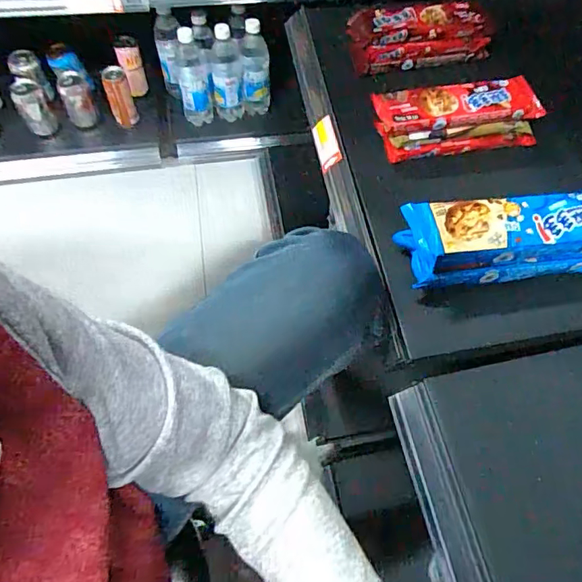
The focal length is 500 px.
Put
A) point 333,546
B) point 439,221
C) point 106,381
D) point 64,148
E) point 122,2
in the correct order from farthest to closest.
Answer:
point 64,148 > point 122,2 > point 439,221 > point 333,546 > point 106,381

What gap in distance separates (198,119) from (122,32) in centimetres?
22.8

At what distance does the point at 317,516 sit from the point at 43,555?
0.19 meters

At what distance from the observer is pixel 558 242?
0.53 m

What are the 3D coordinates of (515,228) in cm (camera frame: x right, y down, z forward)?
(25.4, -7.1, 54.2)

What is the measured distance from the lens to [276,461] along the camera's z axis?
1.335 feet

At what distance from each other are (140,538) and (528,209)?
0.52m

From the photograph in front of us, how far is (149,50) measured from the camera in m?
1.07

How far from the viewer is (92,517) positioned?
0.31m

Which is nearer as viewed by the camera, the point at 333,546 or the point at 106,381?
the point at 106,381

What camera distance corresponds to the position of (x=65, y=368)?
291 millimetres

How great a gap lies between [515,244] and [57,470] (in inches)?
18.54

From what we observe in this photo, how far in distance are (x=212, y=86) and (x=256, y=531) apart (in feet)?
3.02

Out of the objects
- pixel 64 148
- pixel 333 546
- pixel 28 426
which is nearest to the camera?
pixel 28 426

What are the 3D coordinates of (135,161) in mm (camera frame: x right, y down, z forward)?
(-348, -295, 1124)

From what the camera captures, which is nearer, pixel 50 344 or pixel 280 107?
pixel 50 344

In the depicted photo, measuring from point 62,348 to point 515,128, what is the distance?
634 millimetres

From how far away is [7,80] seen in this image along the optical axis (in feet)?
3.40

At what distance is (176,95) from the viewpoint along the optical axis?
1163 millimetres

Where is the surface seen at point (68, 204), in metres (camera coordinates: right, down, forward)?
(-0.491, -0.196, 1.127)

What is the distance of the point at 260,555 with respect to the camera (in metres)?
0.39

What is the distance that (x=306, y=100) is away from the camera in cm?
86.1

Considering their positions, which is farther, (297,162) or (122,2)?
(297,162)
